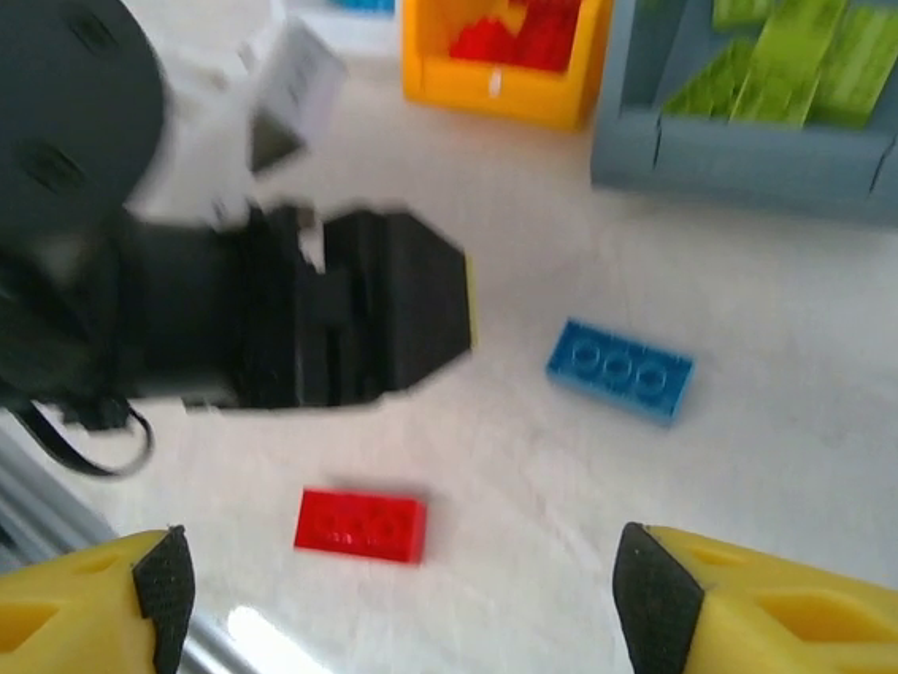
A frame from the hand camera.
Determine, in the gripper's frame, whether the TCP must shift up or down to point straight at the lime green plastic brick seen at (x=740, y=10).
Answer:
up
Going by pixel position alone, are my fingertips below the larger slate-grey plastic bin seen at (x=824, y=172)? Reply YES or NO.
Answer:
YES
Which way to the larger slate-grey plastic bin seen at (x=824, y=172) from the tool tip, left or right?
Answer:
right
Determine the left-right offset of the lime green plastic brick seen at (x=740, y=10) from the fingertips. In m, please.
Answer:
right 0.204 m
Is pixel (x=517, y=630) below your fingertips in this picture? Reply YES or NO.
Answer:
YES
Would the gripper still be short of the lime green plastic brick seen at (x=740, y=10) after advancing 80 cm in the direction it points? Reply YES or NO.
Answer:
NO
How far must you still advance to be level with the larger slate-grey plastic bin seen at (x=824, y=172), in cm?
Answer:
about 20.9 cm
